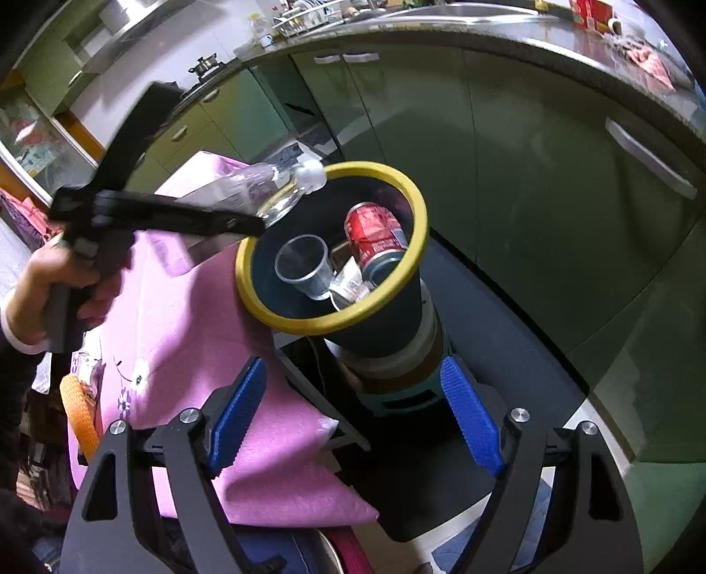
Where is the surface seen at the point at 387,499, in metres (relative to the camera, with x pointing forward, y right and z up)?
(0.644, 0.111, -0.633)

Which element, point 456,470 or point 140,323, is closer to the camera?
point 140,323

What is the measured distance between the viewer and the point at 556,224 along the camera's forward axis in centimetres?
37.2

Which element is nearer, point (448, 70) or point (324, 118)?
point (448, 70)

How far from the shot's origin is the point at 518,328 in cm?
73.6

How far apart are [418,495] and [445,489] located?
8.1cm

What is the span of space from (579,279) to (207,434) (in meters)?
0.59

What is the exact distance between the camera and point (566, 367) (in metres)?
0.61

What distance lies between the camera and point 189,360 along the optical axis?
21.6cm

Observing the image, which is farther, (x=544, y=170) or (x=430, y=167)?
(x=430, y=167)

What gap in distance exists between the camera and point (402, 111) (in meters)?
0.54

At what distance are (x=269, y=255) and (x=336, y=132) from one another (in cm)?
92.6

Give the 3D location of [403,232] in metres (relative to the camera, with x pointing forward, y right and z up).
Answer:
(0.320, 0.064, 0.071)

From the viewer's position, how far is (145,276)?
0.33 meters

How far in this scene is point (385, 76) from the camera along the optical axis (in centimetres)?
47.1

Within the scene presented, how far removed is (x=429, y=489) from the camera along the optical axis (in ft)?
2.03

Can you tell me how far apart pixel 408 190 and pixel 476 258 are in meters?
0.60
